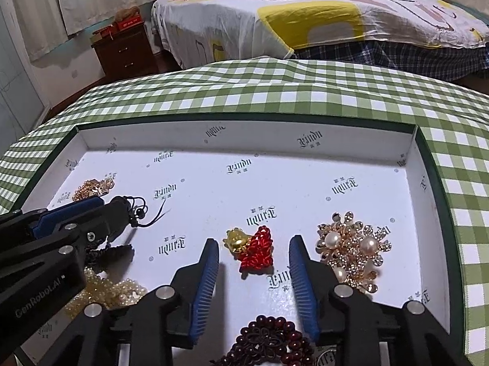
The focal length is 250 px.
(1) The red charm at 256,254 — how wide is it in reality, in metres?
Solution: 0.015 m.
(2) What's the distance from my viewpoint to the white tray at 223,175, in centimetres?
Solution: 18.2 cm.
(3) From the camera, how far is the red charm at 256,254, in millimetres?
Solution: 127 mm.
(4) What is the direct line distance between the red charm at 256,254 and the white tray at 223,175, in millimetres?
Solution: 74 mm.
